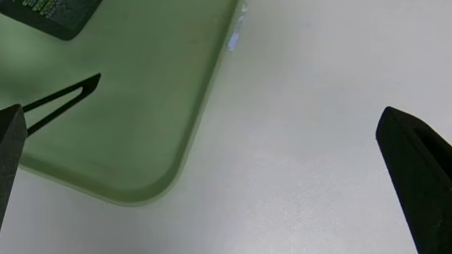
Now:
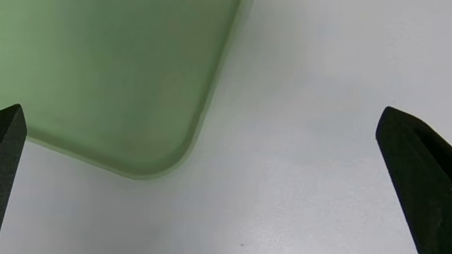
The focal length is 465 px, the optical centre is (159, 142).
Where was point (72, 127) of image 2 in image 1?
[60, 153]
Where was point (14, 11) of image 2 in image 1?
[1, 37]
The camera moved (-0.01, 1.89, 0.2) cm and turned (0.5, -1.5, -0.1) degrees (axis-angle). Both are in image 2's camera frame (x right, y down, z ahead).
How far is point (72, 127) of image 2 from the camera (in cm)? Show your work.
Same point in image 1: (60, 153)
Lens distortion: small
Without the rotation = (60, 153) rotated by (-0.5, 1.5, 0.1) degrees = (73, 157)
Parallax in y = 157 - 127 = 30 px
Pixels from centre = 157 - 142 = 15 px
Depth = (focal length * move down - pixels from centre * move ahead) / parallax = (465 * 1.89 - 15 * 0.2) / 30 = (878.85 - 3) / 30 = 875.85 / 30 = 29.2 cm
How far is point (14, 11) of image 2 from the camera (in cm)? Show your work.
Same point in image 1: (1, 37)
Lens distortion: small
Without the rotation = (1, 37) rotated by (-0.5, 1.5, 0.1) degrees = (15, 42)
Parallax in y = 42 - 11 = 31 px
Pixels from centre = 42 - 142 = -100 px
Depth = (focal length * move down - pixels from centre * move ahead) / parallax = (465 * 1.89 - (-100) * 0.2) / 31 = (878.85 - (-20)) / 31 = 898.85 / 31 = 29.0 cm
